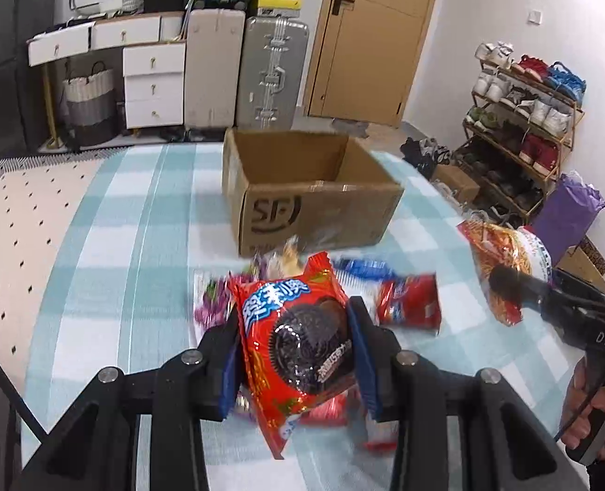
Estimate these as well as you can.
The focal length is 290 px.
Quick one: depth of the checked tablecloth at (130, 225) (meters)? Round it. Along the camera's viewing axis, the checked tablecloth at (130, 225) is 0.41 m out.
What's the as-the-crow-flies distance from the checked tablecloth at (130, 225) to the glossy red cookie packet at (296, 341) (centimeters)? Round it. The segment joining the checked tablecloth at (130, 225) and the glossy red cookie packet at (296, 341) has a length of 43 cm.
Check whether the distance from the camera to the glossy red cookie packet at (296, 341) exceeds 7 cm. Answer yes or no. yes
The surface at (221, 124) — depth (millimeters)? From where the picture was taken, the surface at (221, 124) is about 1812 mm away.
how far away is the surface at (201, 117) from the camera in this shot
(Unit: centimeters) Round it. The distance from the camera to the surface at (201, 117) is 174 cm.
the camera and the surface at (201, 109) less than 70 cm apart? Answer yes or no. no
